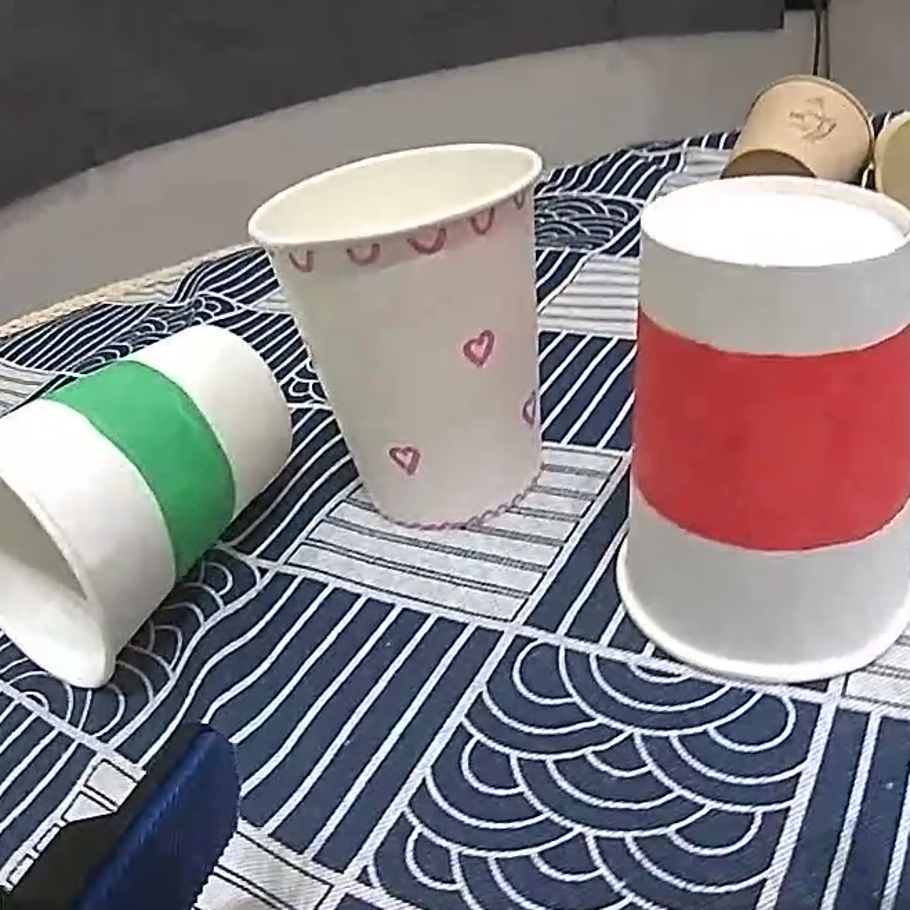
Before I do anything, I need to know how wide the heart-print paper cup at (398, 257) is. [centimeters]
I'd say 6 cm.

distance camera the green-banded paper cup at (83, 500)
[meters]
The depth is 0.17 m.

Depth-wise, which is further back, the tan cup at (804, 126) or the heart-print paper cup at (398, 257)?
The tan cup, I'd say.

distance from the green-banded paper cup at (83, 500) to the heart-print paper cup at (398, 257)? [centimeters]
Somewhere around 9 cm.

